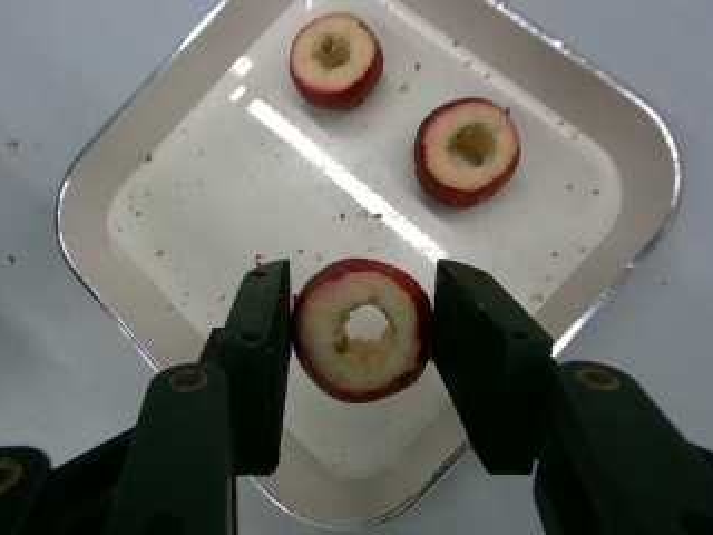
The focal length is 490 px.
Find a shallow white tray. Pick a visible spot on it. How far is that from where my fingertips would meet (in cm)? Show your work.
Where the fingertips would meet: pixel (360, 295), depth ≈ 11.2 cm
Shallow white tray: pixel (230, 179), depth ≈ 16.9 cm
Forward = object depth − fingertip depth = 16.9 − 11.2 = 5.7 cm
Right of the fingertips ≈ -4.1 cm
Down from the fingertips ≈ -3.7 cm
Total distance = √(forward² + right² + down²) = √(5.7² + (-4.1)² + (-3.7)²) = 7.9 cm
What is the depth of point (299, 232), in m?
0.161
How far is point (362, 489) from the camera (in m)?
0.141
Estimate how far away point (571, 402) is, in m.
0.060
